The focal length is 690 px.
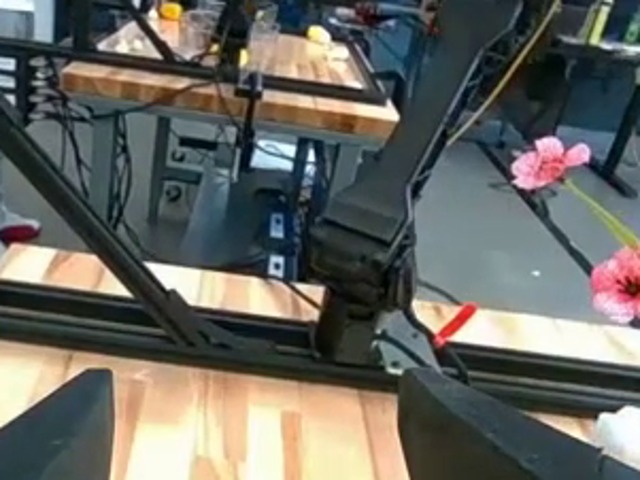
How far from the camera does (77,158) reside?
168.3cm

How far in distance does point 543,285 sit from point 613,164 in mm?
1873

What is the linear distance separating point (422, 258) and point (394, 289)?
2.437m

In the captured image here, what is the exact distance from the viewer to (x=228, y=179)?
2.790 meters

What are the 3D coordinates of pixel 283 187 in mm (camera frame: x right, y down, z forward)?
(-143, -193, 2619)

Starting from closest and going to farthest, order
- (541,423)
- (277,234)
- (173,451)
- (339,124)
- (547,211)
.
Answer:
(541,423), (173,451), (339,124), (277,234), (547,211)

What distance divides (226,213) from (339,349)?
6.578 ft

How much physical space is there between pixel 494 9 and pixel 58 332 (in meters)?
0.453

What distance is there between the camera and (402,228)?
57.1 centimetres

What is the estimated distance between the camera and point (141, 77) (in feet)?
5.204

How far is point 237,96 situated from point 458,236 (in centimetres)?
196.5

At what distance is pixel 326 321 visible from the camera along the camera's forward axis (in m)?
0.626

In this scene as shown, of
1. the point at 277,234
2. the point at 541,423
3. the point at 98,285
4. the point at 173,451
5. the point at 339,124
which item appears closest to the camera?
the point at 541,423

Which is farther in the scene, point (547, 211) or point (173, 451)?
point (547, 211)

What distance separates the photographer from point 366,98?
1.652 meters

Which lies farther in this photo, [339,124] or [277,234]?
[277,234]

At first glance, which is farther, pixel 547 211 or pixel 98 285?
pixel 547 211

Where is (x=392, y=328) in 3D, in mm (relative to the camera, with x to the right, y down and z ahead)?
(63, 81, 647)

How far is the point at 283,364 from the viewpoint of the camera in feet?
2.004

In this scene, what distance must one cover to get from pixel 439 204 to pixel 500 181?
695mm

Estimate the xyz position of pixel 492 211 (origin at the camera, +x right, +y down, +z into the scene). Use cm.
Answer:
(85.1, -13.9, 370.9)

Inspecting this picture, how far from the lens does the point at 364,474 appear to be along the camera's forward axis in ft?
1.728

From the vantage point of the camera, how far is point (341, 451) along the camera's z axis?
0.546m
